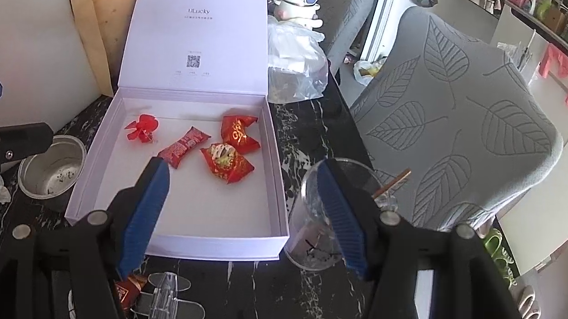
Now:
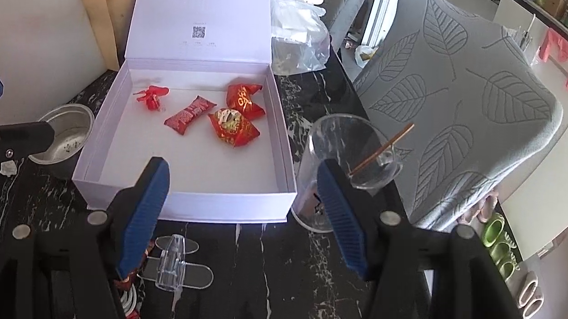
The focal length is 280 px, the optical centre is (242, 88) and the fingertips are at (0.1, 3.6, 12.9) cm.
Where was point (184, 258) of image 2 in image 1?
[177, 295]
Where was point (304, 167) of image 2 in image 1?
[297, 209]
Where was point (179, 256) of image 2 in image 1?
[171, 293]
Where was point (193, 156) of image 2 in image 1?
[186, 191]
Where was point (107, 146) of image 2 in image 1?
[100, 175]
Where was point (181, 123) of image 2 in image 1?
[174, 156]
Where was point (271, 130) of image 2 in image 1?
[265, 164]
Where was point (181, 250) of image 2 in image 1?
[173, 287]
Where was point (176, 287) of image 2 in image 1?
out of view
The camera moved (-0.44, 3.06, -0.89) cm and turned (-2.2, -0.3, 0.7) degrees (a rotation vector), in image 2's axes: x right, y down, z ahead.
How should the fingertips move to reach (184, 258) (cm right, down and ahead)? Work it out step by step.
Match in image 1: (177, 295)
Lens distortion: too large to triangulate
Estimated depth: about 23.4 cm
Right of the camera: about -5.6 cm
Down from the camera: about 16.8 cm
From the fingertips = (right, down, depth) - fingertips = (-5.6, 16.8, 23.4) - (0.1, 3.6, 12.9) = (-5.7, 13.2, 10.5) cm
Would the fingertips close on that exact spot? no
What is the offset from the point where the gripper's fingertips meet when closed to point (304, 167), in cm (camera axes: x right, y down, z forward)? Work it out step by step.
Match in image 1: (297, 209)
Lens distortion: too large to triangulate
Estimated depth: about 23.5 cm
Right of the camera: about 5.5 cm
Down from the camera: about 7.0 cm
From the fingertips = (right, down, depth) - fingertips = (5.5, 7.0, 23.5) - (0.1, 3.6, 12.9) = (5.4, 3.4, 10.6) cm
Would the fingertips close on that exact spot? no
